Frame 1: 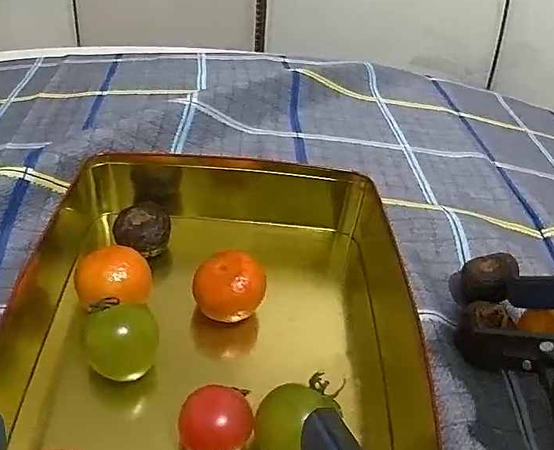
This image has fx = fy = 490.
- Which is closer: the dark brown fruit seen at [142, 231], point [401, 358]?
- Point [401, 358]
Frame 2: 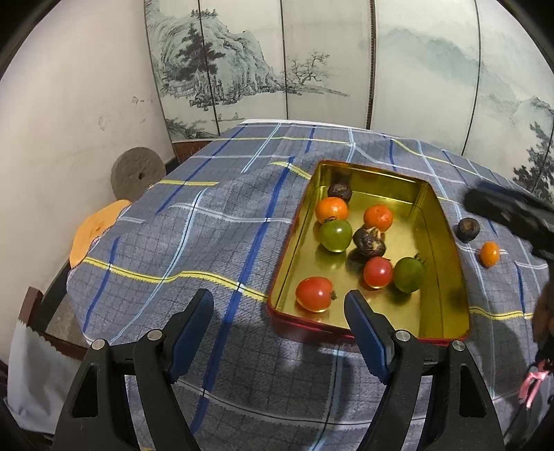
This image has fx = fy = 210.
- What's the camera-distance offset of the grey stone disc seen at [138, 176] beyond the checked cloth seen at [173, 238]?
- Approximately 979 mm
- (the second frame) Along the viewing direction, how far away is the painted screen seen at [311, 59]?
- Approximately 749 mm
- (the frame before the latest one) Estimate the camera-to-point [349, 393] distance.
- Approximately 228 mm
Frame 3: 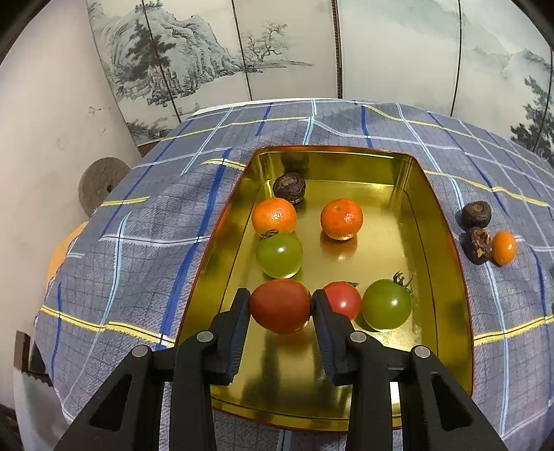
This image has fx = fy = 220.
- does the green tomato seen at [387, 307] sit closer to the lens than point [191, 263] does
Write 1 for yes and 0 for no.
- 1
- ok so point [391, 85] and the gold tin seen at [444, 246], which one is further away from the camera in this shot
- Point [391, 85]
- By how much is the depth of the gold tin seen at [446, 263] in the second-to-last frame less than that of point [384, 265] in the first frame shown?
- 78 mm
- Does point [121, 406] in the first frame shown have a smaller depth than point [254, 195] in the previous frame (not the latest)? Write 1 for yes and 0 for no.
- 1
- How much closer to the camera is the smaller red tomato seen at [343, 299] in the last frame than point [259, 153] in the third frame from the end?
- 262 mm
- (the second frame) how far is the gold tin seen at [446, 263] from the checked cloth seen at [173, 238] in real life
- Approximately 332 mm
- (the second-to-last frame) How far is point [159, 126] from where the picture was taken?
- Approximately 1340 mm
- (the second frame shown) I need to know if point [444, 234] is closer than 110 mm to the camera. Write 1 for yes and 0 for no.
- 0
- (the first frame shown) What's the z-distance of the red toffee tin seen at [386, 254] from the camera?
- Approximately 254 mm
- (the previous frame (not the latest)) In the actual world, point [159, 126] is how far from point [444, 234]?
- Approximately 1833 mm
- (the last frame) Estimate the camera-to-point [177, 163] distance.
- Approximately 345 mm
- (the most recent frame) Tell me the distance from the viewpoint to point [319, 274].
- Approximately 177 mm
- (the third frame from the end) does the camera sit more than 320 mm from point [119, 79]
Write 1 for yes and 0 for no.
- 1
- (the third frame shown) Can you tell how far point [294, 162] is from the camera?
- Approximately 236 mm
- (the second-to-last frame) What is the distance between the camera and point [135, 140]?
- Approximately 1197 mm
